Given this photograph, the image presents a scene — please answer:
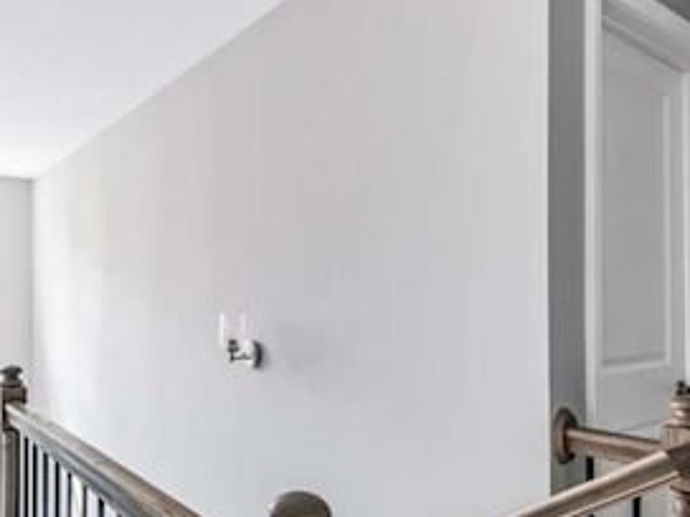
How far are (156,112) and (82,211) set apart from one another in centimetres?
139

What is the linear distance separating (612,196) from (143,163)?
2.55m

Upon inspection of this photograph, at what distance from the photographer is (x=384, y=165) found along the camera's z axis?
84.5 inches

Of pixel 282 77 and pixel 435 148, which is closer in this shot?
pixel 435 148

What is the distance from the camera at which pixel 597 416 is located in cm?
182

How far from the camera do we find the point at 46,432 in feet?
4.56

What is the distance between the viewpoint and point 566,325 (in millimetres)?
1737

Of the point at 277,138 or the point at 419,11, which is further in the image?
the point at 277,138

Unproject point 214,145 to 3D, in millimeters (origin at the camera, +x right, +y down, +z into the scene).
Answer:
(-613, -506, 3058)

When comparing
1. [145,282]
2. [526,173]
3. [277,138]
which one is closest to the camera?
[526,173]

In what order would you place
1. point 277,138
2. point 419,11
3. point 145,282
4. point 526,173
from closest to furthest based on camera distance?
point 526,173, point 419,11, point 277,138, point 145,282

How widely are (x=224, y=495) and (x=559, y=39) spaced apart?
213 centimetres

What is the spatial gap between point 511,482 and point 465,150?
88cm

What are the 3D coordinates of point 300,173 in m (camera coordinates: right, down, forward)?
(-0.18, -0.30, 2.50)

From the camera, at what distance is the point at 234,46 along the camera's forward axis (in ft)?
9.65

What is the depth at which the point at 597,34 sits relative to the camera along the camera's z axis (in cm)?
187

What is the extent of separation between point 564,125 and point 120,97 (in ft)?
8.83

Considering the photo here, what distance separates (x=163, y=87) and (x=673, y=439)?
292 centimetres

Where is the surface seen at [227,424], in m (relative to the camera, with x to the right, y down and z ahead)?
(-0.52, 0.73, 2.83)

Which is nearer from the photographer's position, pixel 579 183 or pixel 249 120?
pixel 579 183

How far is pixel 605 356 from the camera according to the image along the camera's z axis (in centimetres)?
201

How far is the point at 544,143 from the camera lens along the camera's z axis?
5.69 ft

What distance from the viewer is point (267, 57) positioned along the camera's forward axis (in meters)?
2.73
